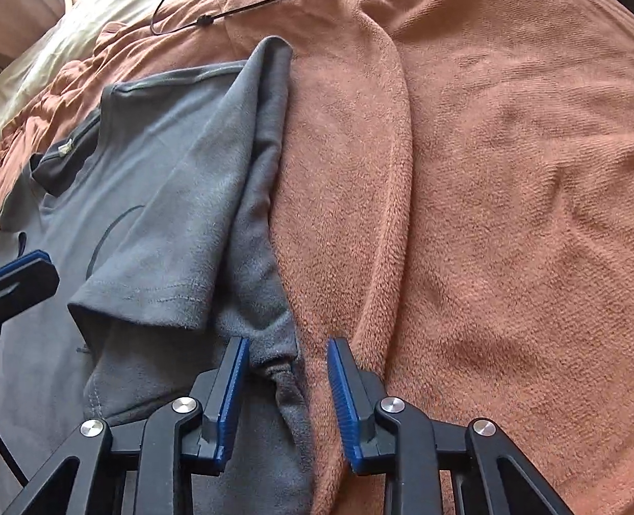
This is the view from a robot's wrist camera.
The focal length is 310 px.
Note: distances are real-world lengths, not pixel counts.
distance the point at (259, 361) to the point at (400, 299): 2.8 inches
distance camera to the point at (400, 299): 5.6 inches
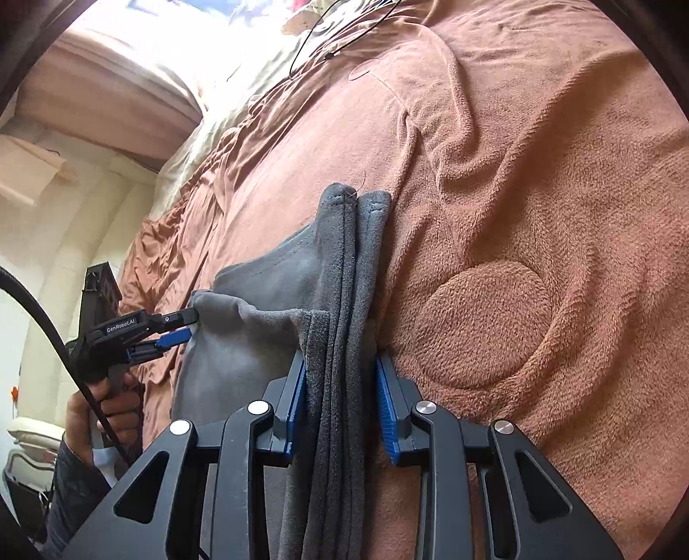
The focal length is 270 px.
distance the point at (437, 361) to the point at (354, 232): 2.9 inches
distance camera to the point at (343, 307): 4.6 inches
